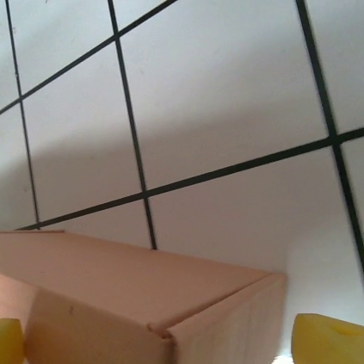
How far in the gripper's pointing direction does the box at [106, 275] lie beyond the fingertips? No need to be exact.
Roughly 1 in

